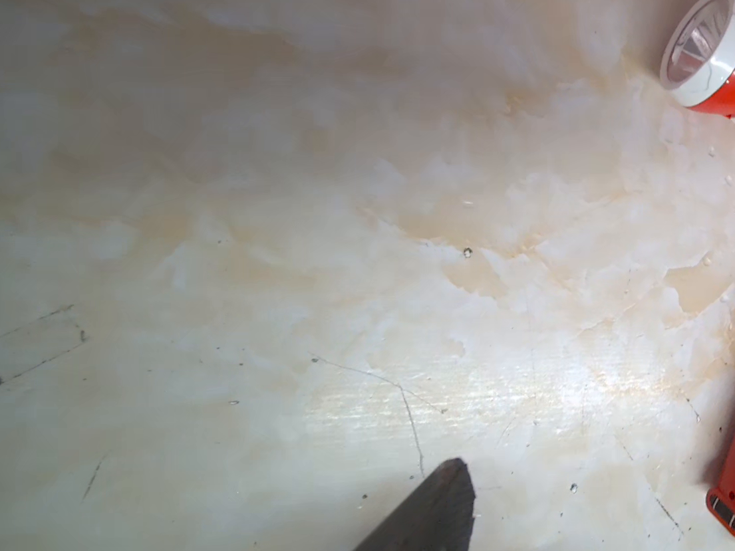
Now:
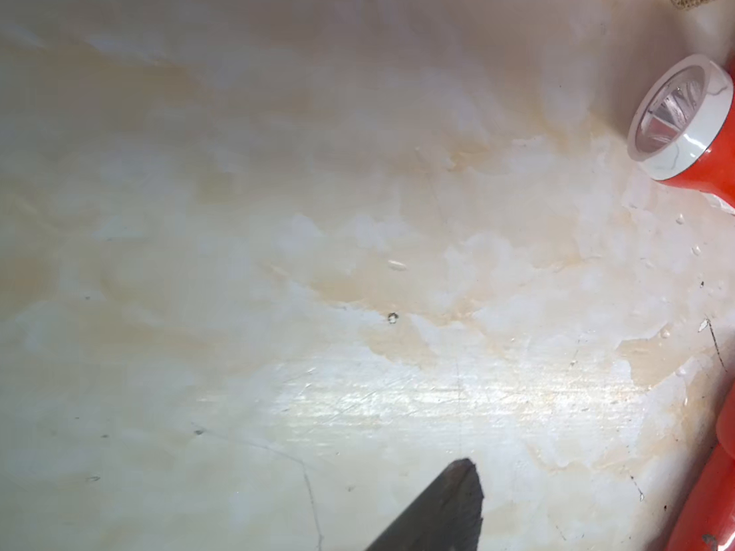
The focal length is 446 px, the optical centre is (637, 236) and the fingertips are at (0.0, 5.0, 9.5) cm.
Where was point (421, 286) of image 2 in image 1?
[489, 222]
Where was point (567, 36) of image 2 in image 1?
out of view
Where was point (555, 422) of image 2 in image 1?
[615, 347]
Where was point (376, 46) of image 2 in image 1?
[436, 5]
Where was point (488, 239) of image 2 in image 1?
[544, 177]
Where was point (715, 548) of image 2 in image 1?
out of view
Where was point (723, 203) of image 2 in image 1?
out of view
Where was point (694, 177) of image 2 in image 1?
[724, 99]
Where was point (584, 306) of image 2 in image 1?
[632, 237]
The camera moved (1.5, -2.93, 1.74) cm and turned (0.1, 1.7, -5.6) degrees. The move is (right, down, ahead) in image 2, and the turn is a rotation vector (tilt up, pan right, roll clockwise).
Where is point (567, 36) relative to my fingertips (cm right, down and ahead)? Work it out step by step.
In image 1: out of view, so can't triangulate
Estimated depth ≈ 17.7 cm
Right of the camera ≈ -2.8 cm
Down from the camera ≈ -7.5 cm
From the fingertips = (right, down, depth) - fingertips = (-2.8, -7.5, 17.7) - (0.0, 5.0, 9.5) = (-2.8, -12.5, 8.2) cm
Between the fingers? no
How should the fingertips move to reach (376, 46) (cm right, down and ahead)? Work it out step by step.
In image 1: (436, 5)
Lens distortion: small
Corrected for the turn = (436, 5) rotated by (-0.1, -1.7, 5.6) degrees = (444, -16)
Shift in x = 444 - 376 = 68 px
Pixels from centre = 444 - 637 = -193 px
Depth = (focal length * move right - pixels from centre * move ahead) / shift = (446 * 1.5 - (-193) * 1.74) / 68 = (669 - (-335.82)) / 68 = 1004.82 / 68 = 14.8 cm
Right of the camera ≈ -8.7 cm
Down from the camera ≈ -5.9 cm
From the fingertips = (right, down, depth) - fingertips = (-8.7, -5.9, 14.8) - (0.0, 5.0, 9.5) = (-8.7, -10.9, 5.3) cm
Between the fingers? no
